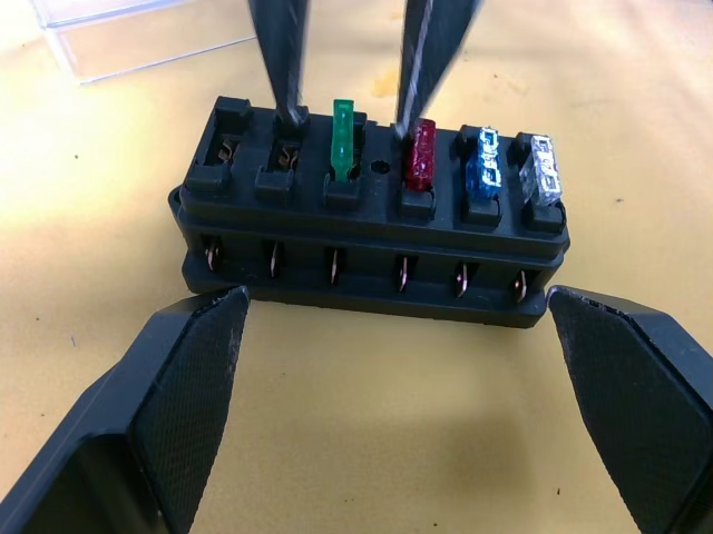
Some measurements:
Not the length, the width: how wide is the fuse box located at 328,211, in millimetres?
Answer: I'd estimate 50 millimetres.
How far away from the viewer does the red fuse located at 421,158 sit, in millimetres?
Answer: Its depth is about 107 millimetres.
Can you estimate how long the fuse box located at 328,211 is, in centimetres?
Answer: I make the fuse box located at 328,211 about 9.2 centimetres.
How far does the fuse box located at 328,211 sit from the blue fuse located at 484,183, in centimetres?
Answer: That's roughly 3.7 centimetres.
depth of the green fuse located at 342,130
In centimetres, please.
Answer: That's 10.7 centimetres.
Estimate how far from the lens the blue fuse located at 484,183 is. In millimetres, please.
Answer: That's 104 millimetres.
